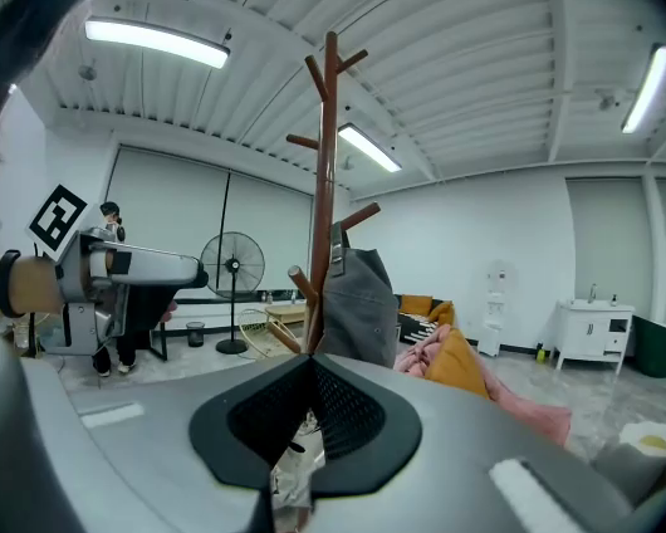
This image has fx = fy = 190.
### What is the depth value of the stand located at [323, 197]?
1.0ft

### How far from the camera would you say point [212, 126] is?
6.3ft

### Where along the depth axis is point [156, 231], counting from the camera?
6.3ft

